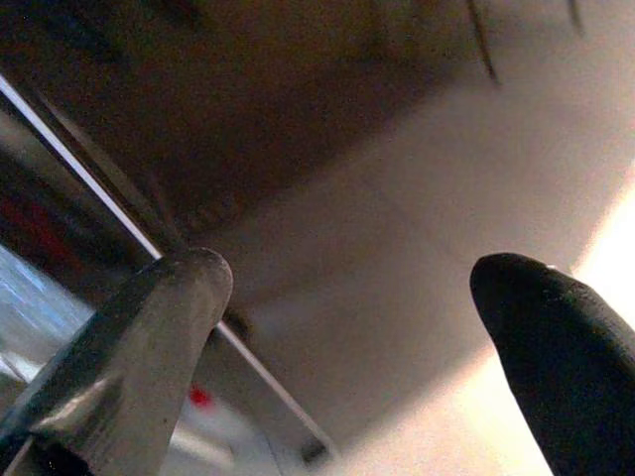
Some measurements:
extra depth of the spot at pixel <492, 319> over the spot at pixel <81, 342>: 32 millimeters
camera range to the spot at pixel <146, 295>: 69 millimeters
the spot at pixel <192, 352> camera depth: 84 millimeters
